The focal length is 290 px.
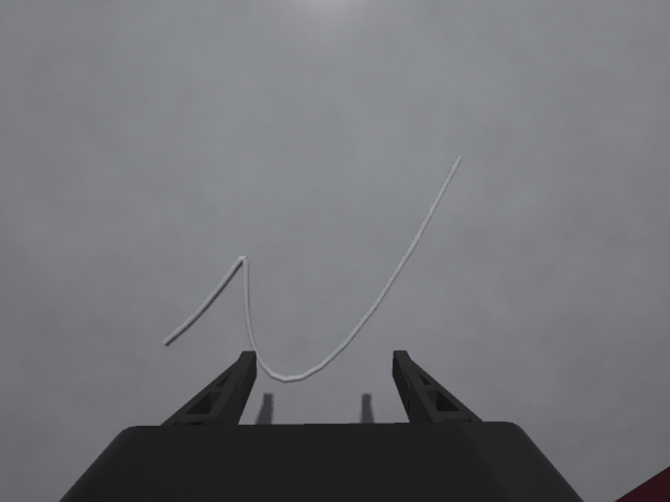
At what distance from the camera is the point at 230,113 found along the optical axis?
7.47 inches

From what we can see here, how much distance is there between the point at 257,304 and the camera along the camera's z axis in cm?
21.9

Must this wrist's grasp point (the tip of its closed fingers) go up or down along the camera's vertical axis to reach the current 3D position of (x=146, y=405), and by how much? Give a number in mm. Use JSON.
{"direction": "down", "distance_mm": 66}

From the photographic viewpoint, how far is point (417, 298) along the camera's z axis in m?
0.226

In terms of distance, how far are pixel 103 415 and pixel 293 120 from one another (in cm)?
26.8

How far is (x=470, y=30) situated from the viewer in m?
0.188

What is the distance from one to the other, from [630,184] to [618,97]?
0.063m

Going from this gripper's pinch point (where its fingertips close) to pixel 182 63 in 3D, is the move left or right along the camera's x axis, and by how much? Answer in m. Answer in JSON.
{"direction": "left", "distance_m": 0.089}

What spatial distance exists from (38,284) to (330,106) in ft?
0.778

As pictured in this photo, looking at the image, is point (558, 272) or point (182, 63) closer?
point (182, 63)

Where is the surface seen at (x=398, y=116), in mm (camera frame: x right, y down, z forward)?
(42, -90, 196)

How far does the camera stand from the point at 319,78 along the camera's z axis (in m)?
0.189

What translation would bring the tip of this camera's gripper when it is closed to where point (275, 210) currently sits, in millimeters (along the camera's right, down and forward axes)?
(-36, -84, 59)

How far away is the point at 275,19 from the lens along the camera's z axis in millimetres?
180

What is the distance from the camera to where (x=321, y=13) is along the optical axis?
181 mm

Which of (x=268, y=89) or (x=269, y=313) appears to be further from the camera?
(x=269, y=313)

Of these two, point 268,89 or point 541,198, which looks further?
point 541,198

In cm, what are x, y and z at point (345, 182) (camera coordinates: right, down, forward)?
(0.8, -4.7, 20.4)

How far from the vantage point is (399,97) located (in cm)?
19.4

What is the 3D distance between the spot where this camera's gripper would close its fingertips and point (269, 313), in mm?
88

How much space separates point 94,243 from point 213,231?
3.17 inches

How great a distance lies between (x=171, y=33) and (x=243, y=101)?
55 millimetres

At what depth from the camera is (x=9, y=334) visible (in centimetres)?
21.2

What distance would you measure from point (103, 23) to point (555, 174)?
309 millimetres

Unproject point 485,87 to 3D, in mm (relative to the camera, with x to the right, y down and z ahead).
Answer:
(100, -109, 196)
